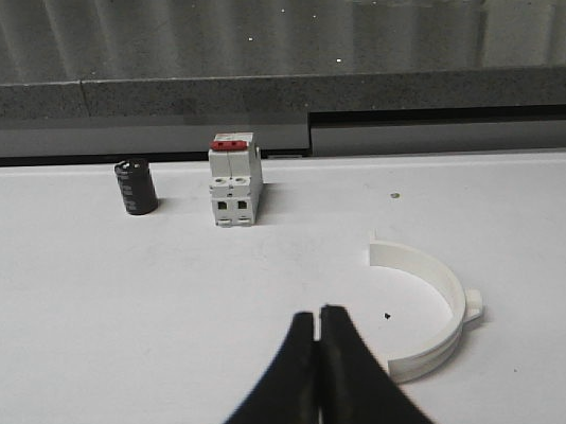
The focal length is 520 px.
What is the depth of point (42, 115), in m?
0.554
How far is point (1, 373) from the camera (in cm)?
33.6
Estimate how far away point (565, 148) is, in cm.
57.4
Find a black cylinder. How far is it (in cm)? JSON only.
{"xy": [134, 177], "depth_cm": 47.7}
